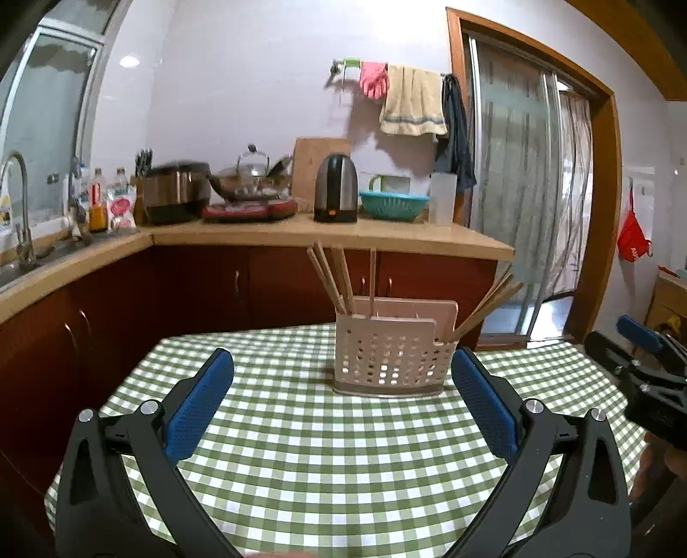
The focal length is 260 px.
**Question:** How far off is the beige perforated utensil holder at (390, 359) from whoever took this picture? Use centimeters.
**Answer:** 36.4 cm

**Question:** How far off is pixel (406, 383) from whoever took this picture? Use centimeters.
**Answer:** 38.0 cm

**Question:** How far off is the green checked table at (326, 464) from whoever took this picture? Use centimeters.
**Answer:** 26.7 cm

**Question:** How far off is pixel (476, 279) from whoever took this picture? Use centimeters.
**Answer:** 72.0 cm

